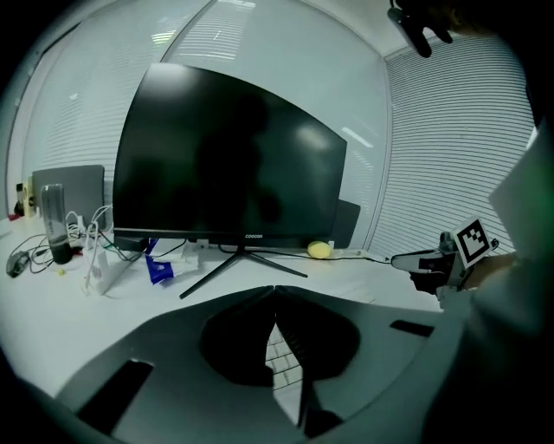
[request] Which of pixel 299,179 and pixel 271,251 is at the greater distance from the camera?
[reply] Pixel 271,251.
[request] What distance separates the dark curved monitor at 229,156 from the camera? Write numbers in words.
[reply] Twenty-five centimetres.
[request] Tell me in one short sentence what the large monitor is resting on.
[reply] The large monitor is on a white desk.
[request] Depth reading at pixel 390,182? Write numbers in words.
[reply] Sixty-four centimetres.
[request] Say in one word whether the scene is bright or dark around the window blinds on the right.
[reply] Bright
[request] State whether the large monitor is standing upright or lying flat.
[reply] Standing upright
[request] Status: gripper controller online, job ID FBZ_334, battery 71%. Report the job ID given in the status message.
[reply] FBZ_334
